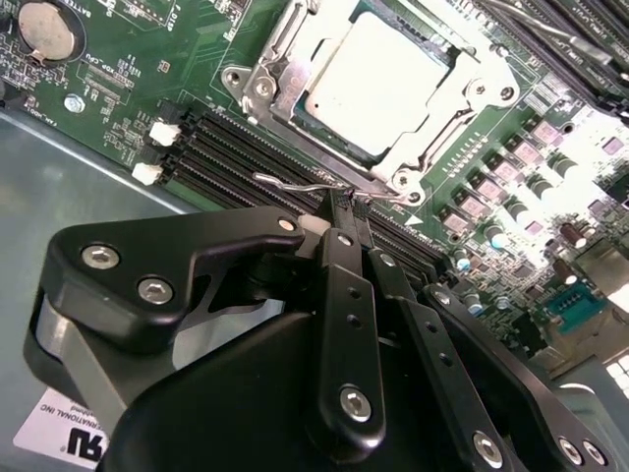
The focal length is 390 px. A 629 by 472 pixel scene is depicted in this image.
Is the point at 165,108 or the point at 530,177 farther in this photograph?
the point at 530,177

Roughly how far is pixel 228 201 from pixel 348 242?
78 mm

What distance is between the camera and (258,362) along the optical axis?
0.241ft

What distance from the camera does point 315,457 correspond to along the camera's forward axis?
61 millimetres

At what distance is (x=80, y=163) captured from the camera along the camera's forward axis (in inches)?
6.68

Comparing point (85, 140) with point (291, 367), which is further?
point (85, 140)

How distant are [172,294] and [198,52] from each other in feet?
0.37

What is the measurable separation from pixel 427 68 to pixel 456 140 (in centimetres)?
3.6

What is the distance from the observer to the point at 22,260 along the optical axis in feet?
0.68

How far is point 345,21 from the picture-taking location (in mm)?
137

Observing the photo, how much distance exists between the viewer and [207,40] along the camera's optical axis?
5.83 inches

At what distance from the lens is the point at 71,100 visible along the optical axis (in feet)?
0.53

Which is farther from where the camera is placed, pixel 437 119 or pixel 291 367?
pixel 437 119

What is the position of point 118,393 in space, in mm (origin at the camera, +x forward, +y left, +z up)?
(62, 31, -26)

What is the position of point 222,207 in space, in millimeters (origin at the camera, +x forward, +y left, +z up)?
(185, 43, 12)

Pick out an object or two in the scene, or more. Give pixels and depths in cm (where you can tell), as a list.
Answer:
- thin wire locking lever [294, 188]
- cpu cover [462, 74]: 14.4 cm
- green motherboard [119, 88]: 15.9 cm

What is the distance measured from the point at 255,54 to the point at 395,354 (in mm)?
121

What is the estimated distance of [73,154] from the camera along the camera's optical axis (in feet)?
0.55
